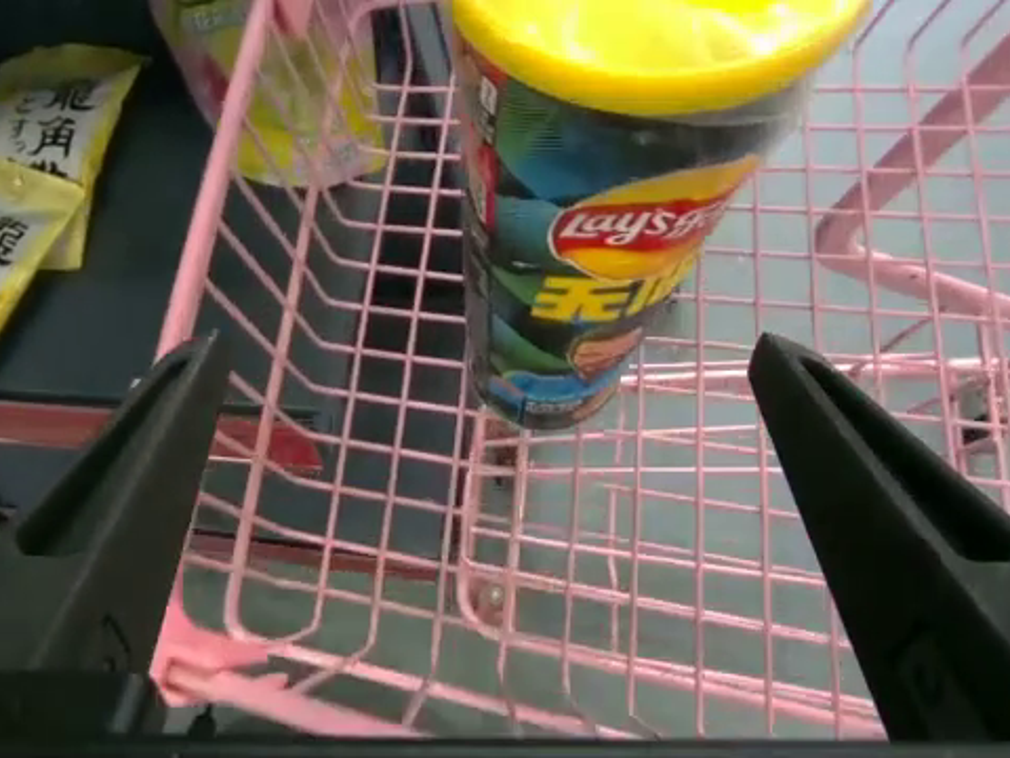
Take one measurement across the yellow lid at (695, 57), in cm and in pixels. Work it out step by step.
Physical size ≈ 4.9 cm
Edges: (487, 57), (825, 57)
Size in pixels = 825 − 487 = 338 px
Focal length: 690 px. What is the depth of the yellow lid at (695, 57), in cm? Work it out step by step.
Distance from the camera = focal length × physical size / size in pixels = 690 × 4.9 / 338 = 10.0 cm
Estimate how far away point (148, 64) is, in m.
0.531
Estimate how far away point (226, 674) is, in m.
0.169
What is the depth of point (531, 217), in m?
0.135
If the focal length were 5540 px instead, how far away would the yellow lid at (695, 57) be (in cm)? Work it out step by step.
Distance from the camera = focal length × physical size / size in pixels = 5540 × 4.9 / 338 = 80.3 cm
